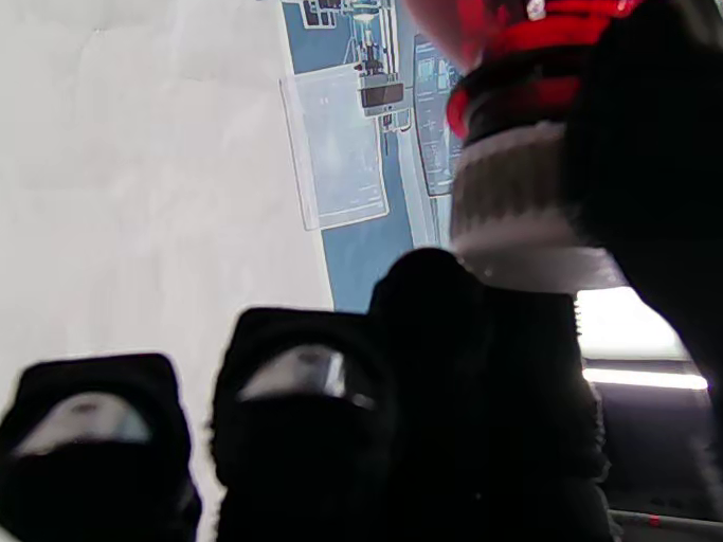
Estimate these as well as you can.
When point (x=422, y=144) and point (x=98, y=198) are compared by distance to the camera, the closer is point (x=98, y=198).
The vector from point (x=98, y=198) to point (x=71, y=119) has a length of 77mm.
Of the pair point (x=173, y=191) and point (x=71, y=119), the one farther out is point (x=173, y=191).
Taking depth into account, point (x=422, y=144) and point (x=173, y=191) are 591mm apart.
